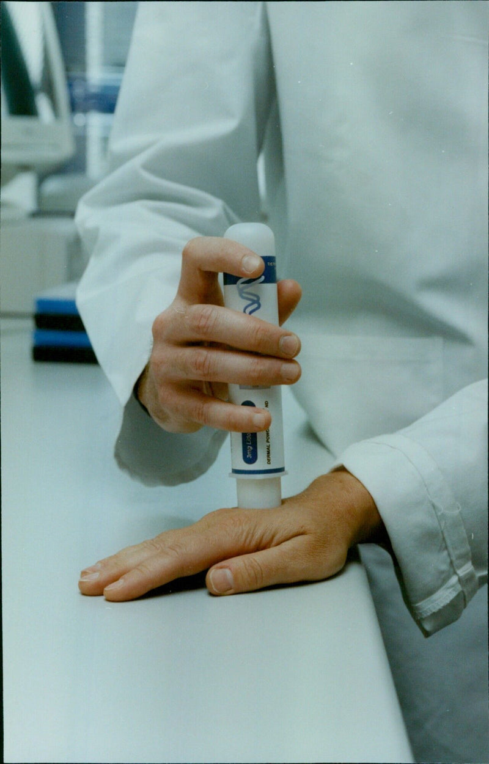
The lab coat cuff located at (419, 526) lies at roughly 65.9 cm from the camera.
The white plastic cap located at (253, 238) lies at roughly 55.9 cm from the camera.
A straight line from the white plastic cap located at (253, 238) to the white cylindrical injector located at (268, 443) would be 11.2 cm long.
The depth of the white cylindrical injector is 56.9 cm.
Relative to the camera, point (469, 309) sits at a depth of 69.8 cm.
